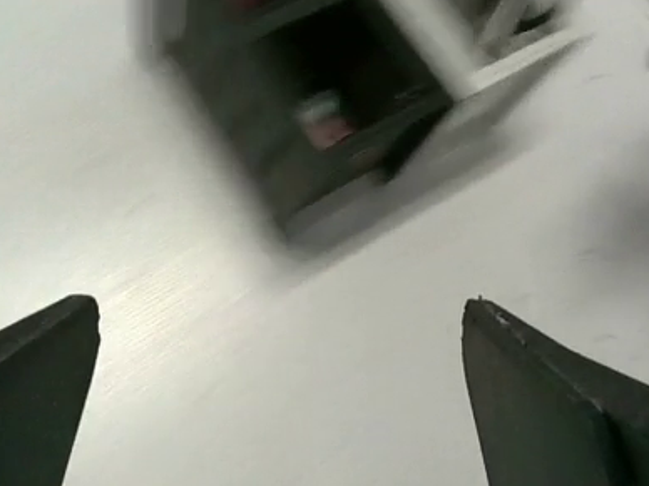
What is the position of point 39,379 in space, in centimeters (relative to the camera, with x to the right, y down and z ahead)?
(-5.2, 2.5, 11.8)

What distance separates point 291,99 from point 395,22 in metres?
0.090

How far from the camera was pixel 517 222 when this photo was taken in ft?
1.689

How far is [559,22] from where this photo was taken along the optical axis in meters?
0.415

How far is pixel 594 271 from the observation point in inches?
20.42

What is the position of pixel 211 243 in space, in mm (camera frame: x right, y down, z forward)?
(-78, 0, 449)

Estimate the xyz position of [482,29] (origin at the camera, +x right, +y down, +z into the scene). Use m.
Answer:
(0.111, -0.150, 0.463)

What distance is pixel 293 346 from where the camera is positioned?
0.441 meters

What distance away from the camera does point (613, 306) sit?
51.3 centimetres

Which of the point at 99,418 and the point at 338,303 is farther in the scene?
the point at 338,303

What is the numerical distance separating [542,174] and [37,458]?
48.6 cm

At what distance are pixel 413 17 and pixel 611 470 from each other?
35.1 cm

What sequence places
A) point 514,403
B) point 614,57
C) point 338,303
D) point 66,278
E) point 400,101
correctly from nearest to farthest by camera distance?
point 514,403
point 400,101
point 66,278
point 338,303
point 614,57

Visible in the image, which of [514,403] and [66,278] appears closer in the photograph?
[514,403]

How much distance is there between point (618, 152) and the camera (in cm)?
56.1

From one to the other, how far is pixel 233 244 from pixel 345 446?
0.505 feet

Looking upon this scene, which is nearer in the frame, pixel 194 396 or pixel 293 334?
pixel 194 396

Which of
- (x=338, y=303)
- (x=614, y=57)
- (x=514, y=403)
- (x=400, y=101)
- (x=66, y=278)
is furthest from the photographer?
(x=614, y=57)

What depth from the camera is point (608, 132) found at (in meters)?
0.565

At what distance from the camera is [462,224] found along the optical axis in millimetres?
503

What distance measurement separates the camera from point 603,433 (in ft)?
0.263

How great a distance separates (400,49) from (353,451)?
0.254 m

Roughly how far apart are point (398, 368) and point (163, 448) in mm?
165
